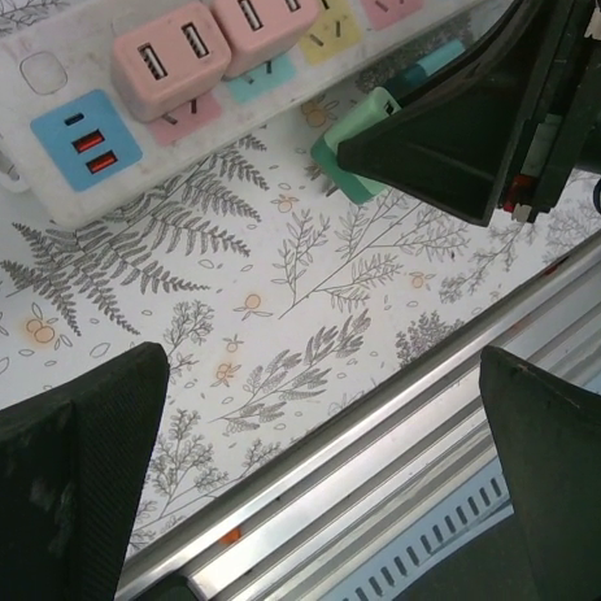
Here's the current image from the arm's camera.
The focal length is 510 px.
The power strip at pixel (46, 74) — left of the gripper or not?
Yes.
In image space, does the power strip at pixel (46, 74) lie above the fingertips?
Yes.
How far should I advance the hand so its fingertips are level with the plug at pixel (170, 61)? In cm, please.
The plug at pixel (170, 61) is 10.1 cm ahead.
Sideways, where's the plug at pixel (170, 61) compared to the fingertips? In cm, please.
Just about 5.6 cm left.
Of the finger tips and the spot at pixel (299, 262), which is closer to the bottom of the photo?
The finger tips are nearer the bottom of the photo than the spot at pixel (299, 262).
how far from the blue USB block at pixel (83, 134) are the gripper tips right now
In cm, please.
That's about 15.1 cm.
